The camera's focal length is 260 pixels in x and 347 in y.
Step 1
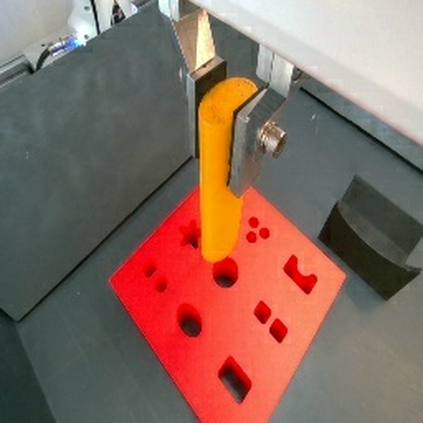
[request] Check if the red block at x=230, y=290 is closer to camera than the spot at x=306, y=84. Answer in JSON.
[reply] {"estimate": true}
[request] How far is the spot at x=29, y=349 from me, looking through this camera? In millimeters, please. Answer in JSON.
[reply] {"estimate_mm": 360}
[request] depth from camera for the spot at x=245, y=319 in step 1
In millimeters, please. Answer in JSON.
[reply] {"estimate_mm": 326}
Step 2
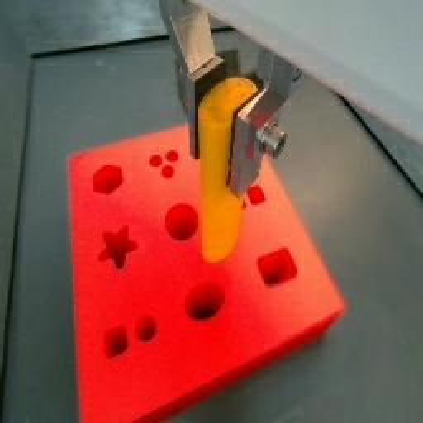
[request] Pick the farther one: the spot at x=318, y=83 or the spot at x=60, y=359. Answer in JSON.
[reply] {"estimate": "spot at x=318, y=83"}
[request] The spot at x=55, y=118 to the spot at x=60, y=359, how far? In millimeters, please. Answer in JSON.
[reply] {"estimate_mm": 292}
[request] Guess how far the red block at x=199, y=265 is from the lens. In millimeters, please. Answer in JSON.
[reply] {"estimate_mm": 247}
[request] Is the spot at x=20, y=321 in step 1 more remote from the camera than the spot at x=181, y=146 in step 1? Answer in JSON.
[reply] {"estimate": false}
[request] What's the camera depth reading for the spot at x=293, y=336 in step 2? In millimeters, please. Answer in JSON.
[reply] {"estimate_mm": 221}
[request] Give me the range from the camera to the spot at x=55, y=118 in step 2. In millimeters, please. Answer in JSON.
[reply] {"estimate_mm": 410}
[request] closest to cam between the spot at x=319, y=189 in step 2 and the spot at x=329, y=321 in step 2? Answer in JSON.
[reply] {"estimate": "spot at x=329, y=321 in step 2"}
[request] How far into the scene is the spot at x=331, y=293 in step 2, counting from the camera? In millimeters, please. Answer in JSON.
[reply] {"estimate_mm": 241}
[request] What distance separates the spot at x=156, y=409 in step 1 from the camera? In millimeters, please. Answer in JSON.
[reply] {"estimate_mm": 327}
